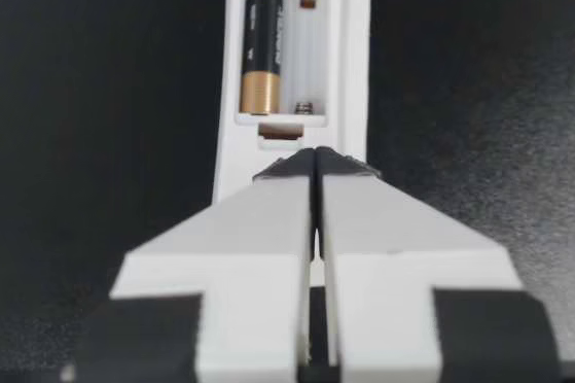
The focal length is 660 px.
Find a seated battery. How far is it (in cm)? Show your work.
Position in the image: (262, 49)
Opposite edges: (242, 49), (280, 51)
Apparent size = √((280 - 242)² + (51 - 49)²) = 38 px
True size ≈ 1.4 cm
Distance from the camera = focal length × true size / apparent size = 660 × 1.4 / 38 = 24.3 cm
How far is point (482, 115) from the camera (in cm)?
25.8
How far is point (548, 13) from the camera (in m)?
0.268
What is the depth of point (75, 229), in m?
0.243
